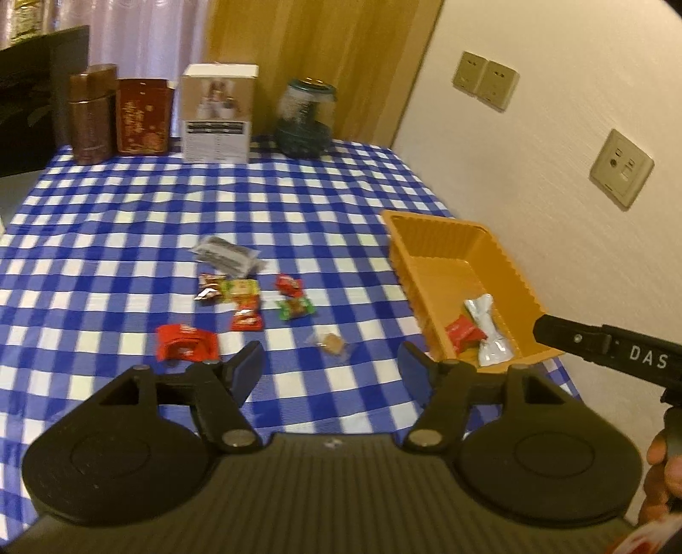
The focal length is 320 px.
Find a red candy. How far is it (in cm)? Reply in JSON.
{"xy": [287, 285], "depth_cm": 38.4}
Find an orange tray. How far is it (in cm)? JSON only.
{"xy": [443, 260], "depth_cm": 52.1}
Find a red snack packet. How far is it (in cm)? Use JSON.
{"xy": [181, 341], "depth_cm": 28.5}
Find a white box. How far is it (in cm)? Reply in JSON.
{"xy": [216, 93], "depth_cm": 48.4}
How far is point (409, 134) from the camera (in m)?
0.77
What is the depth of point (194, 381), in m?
0.08
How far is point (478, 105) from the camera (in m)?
0.54
